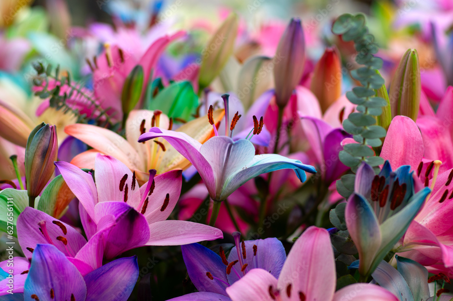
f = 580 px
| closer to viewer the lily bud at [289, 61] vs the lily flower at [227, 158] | The lily flower |
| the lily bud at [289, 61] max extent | 10.0 cm |
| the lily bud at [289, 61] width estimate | 3.3 cm |
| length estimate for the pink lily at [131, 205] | 15.0 cm |
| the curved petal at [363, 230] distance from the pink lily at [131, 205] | 19.5 cm |
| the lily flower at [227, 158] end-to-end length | 14.6 cm |
